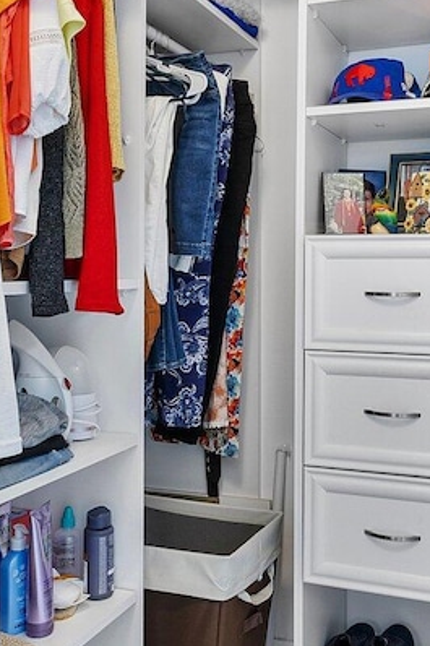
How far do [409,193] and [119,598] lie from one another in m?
1.17

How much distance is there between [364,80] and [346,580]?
3.96ft

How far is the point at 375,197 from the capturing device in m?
2.32

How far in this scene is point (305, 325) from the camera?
210 cm

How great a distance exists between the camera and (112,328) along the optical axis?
1.88 meters

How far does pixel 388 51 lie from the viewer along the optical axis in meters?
2.38

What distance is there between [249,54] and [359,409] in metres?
1.19

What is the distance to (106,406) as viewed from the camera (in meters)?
1.91

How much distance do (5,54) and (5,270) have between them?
0.37 meters

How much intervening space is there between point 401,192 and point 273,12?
0.75m

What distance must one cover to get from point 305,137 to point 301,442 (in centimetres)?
75

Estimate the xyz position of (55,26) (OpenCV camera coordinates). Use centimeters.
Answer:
(-26, -49, 136)

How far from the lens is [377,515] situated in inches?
80.8

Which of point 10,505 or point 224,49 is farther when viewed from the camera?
point 224,49

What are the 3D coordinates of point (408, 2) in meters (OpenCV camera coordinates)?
(0.48, -0.80, 2.01)

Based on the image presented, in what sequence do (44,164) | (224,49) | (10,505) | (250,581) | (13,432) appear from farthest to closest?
(224,49) → (250,581) → (10,505) → (44,164) → (13,432)

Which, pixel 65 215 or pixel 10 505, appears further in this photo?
pixel 10 505

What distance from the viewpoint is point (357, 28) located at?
223 cm

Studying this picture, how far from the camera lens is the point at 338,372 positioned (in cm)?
207

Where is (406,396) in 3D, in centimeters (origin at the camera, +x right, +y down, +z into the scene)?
(44, 16, 200)

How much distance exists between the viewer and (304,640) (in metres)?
2.17

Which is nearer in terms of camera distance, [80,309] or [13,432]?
[13,432]

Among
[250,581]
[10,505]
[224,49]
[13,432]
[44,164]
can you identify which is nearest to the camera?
[13,432]
